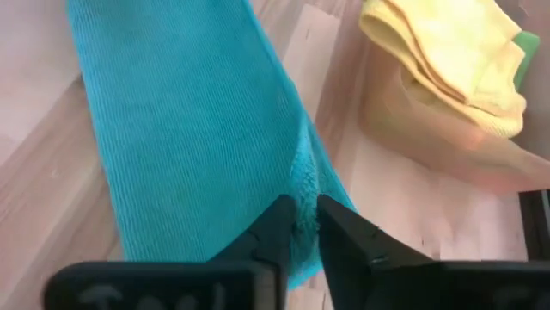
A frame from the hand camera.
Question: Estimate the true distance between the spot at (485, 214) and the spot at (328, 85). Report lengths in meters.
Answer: 0.188

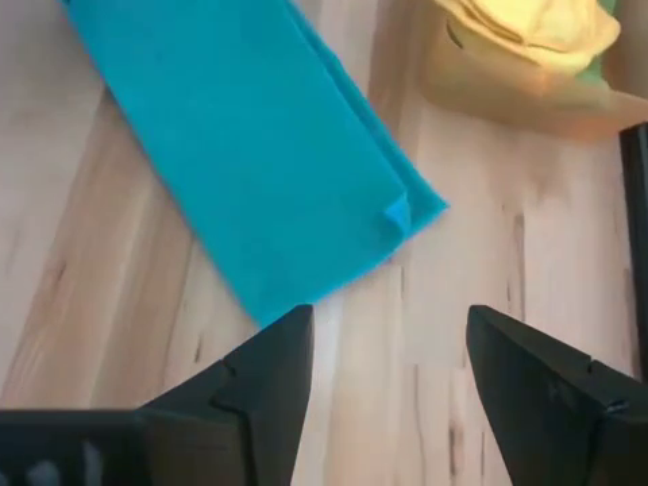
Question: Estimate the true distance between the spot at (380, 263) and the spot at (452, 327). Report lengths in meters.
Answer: 0.065

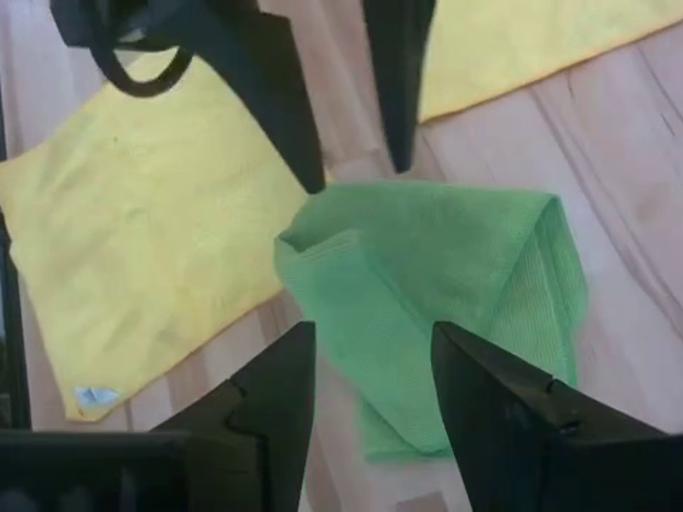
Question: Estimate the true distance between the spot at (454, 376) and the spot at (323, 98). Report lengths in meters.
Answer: 0.329

